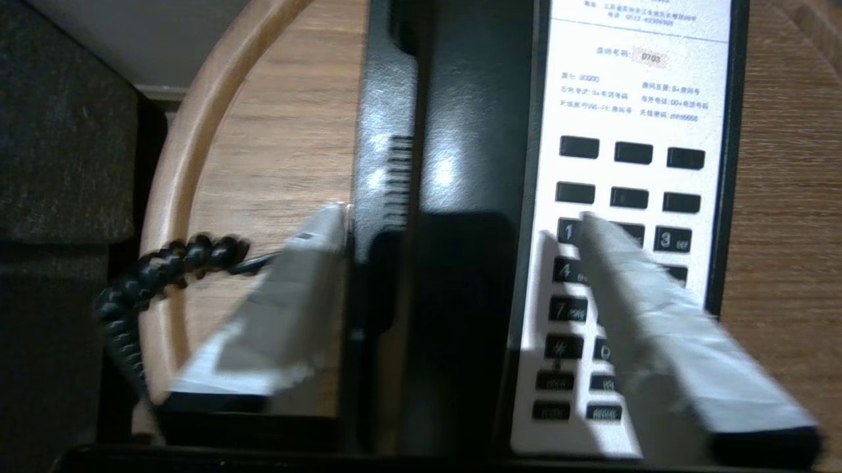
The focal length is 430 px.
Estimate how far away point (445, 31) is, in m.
0.16
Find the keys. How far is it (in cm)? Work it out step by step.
Position in the image: (631, 198)
Endpoints: (611, 196), (647, 200)
Apparent size = √((647 - 611)² + (200 - 196)²) = 36 px
Real size ≈ 1.6 cm
Distance = focal length × real size / apparent size = 430 × 1.6 / 36 = 19.1 cm
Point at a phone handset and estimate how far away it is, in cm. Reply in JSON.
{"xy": [454, 198], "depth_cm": 16.2}
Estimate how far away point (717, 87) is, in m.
0.18
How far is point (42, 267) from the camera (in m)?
0.51
